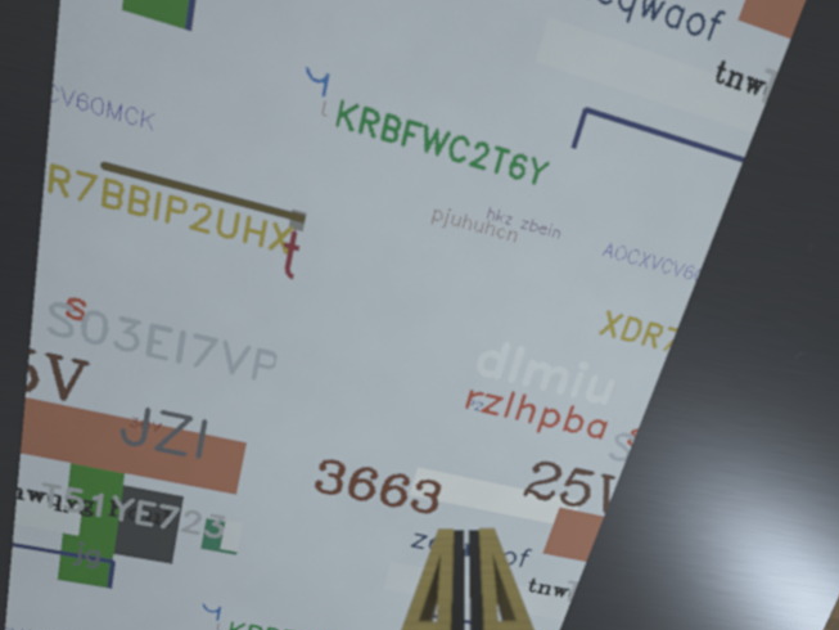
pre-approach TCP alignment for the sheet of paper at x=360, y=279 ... 3 cm to the left and 4 cm up.
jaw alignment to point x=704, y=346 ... 9 cm to the right and 1 cm up.
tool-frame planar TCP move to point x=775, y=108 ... 10 cm to the right and 9 cm up.
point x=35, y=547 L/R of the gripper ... Left.
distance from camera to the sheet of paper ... 17 cm.
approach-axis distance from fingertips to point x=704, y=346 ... 8 cm.
